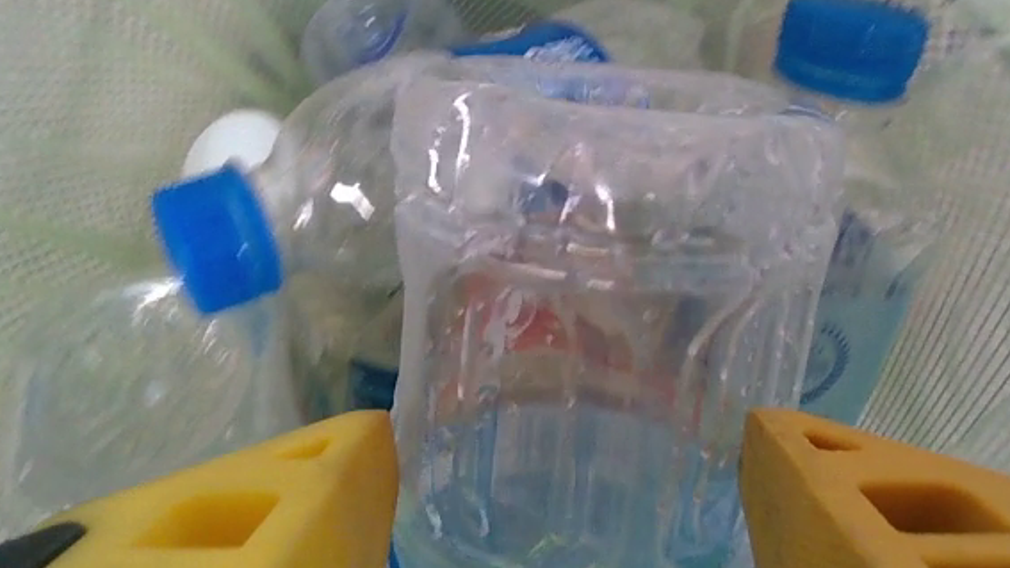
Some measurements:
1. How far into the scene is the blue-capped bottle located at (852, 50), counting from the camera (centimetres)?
Maybe 16 cm.
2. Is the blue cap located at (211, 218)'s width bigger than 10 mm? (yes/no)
yes
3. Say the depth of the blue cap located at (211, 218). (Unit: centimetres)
The camera is 14 cm from the blue cap located at (211, 218).
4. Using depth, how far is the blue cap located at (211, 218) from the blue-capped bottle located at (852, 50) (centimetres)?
About 14 cm apart.
